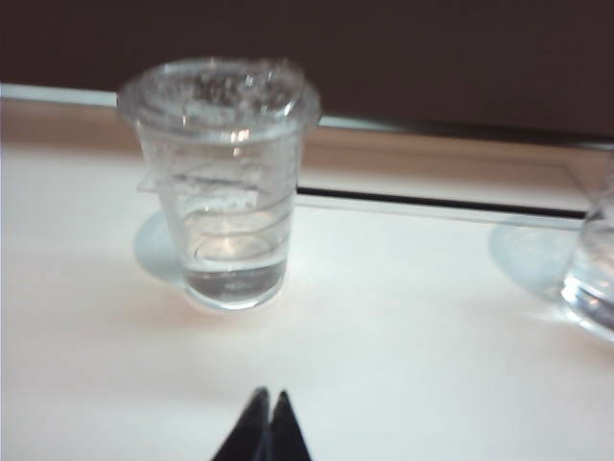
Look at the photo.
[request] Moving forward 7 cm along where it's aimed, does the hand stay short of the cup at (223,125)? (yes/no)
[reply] yes
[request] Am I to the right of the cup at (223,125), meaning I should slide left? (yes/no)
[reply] yes
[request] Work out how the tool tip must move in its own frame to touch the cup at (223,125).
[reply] left 3.2 cm / up 2.8 cm / forward 12.4 cm
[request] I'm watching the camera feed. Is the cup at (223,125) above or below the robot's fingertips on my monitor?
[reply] above
